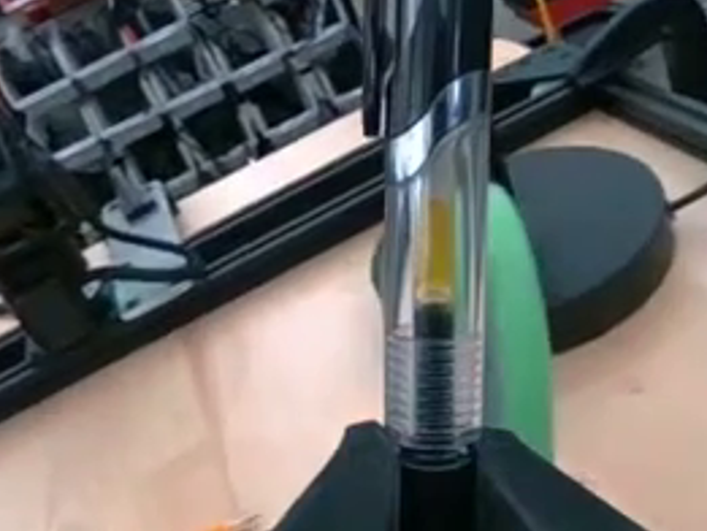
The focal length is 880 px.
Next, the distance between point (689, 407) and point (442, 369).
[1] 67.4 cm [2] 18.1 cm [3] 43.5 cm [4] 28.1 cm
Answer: [4]
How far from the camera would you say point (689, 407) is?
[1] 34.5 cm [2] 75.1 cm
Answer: [1]
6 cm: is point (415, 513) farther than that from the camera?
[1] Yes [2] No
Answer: [1]
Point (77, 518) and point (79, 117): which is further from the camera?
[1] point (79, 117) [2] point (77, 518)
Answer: [1]
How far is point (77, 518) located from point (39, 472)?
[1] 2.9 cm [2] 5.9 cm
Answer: [2]
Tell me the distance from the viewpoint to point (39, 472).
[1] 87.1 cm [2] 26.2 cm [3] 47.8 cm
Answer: [3]
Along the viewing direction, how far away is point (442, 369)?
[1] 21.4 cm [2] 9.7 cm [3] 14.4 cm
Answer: [2]
